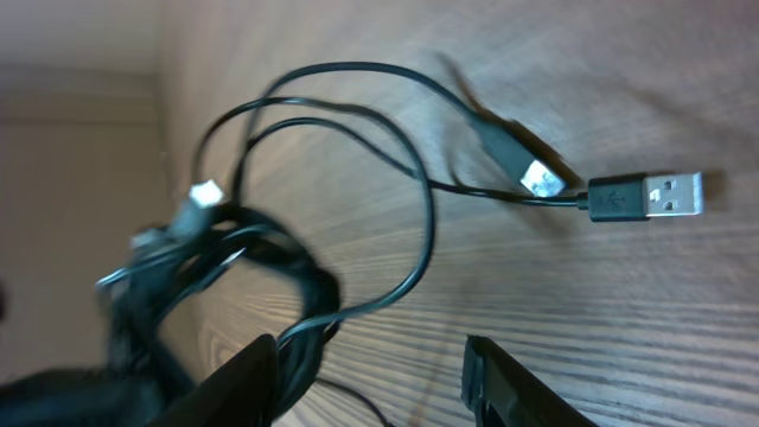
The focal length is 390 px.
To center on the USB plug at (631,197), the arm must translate right.
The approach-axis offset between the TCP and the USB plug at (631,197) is 4 cm.
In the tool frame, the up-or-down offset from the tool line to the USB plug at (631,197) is 3 cm up.
